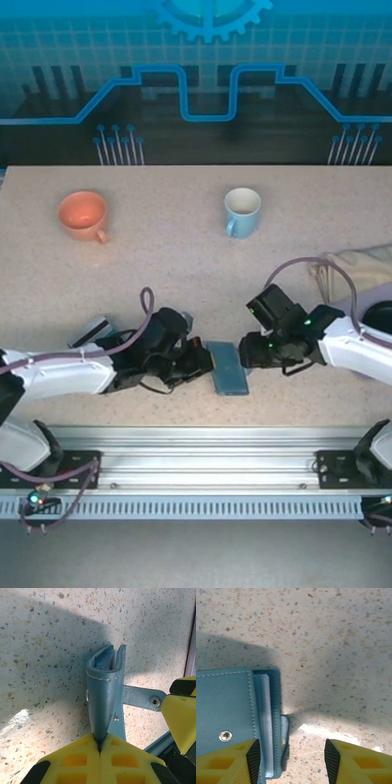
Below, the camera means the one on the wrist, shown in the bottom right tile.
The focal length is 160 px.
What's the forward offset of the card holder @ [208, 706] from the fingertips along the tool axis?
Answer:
3.1 cm.
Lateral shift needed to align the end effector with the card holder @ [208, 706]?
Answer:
6.2 cm to the left.
